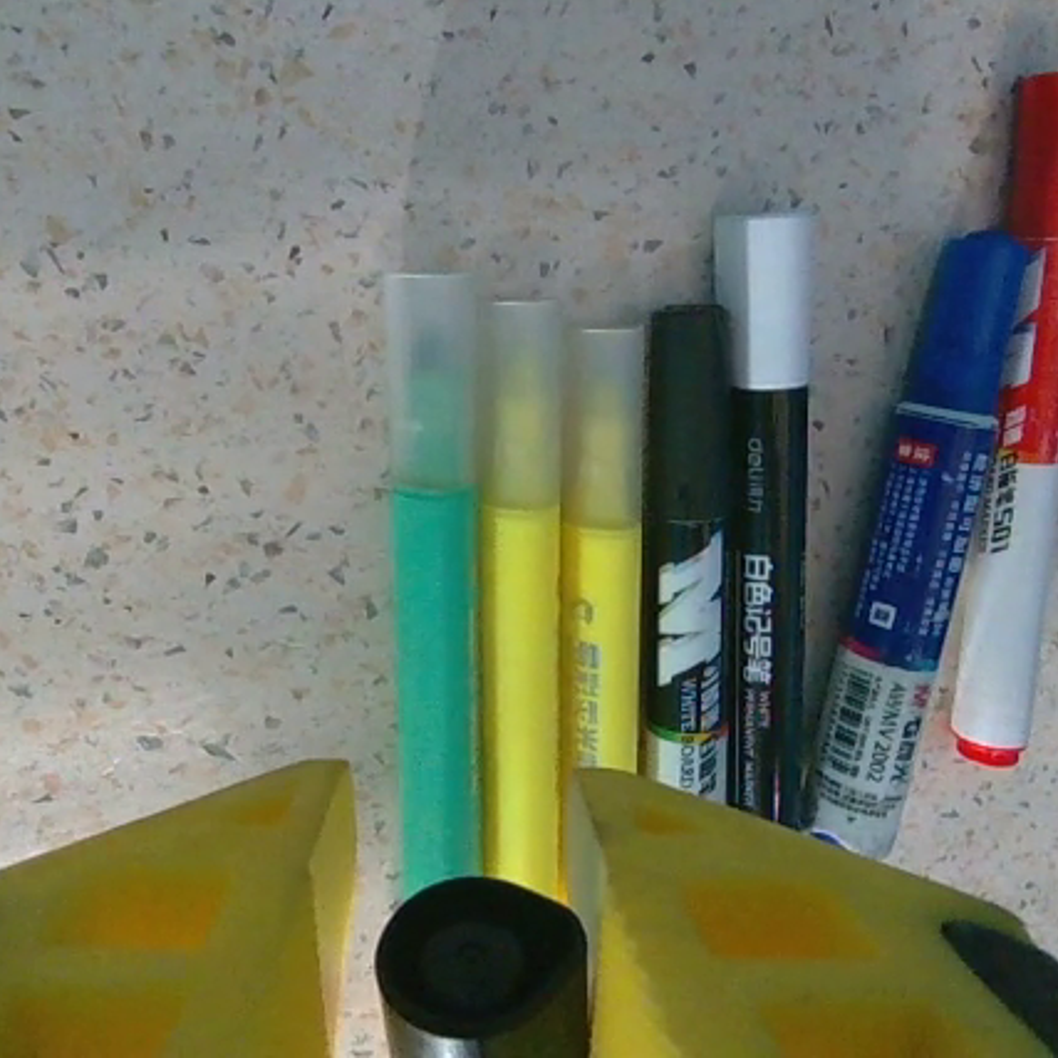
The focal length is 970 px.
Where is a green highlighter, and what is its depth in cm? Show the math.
Position in the image: (434, 613)
Edge pixels: (393, 584), (477, 583)
Size in the image = sqrt((477 - 393)^2 + (584 - 583)^2) = 84 px
Real size ≈ 1.4 cm
Distance from the camera = focal length * real size / size in the image = 970 * 1.4 / 84 = 16.2 cm
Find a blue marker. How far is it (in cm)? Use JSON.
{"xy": [927, 514], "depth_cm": 18.5}
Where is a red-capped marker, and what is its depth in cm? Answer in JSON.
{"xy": [1034, 365], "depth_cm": 19.0}
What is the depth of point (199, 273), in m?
0.155
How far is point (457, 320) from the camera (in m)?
0.154
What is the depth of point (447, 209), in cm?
16.3
